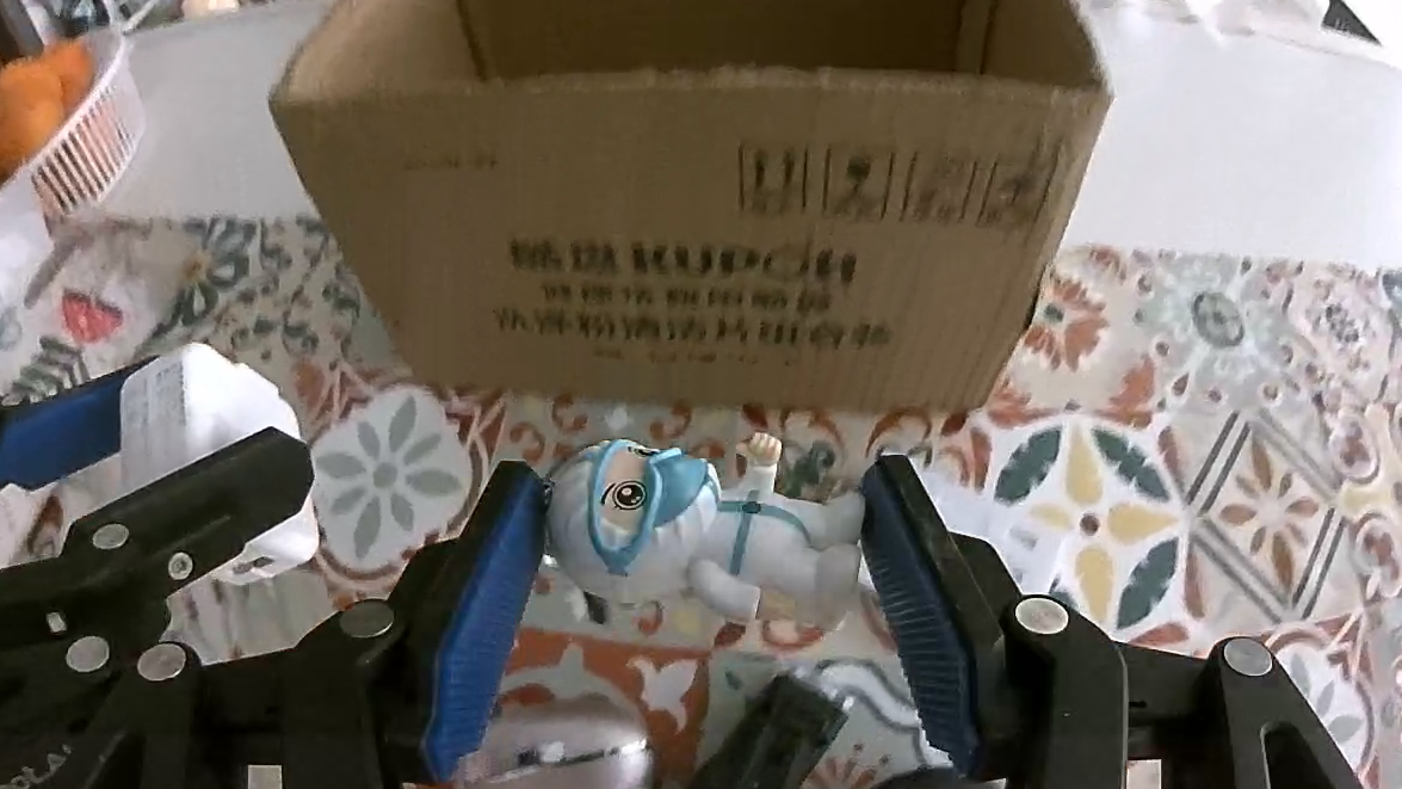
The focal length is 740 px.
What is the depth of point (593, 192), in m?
0.193
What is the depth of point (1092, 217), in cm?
33.6
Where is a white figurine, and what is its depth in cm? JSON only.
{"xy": [644, 523], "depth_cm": 10.5}
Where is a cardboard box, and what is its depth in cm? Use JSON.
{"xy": [764, 135], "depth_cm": 17.2}
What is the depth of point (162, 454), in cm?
11.7
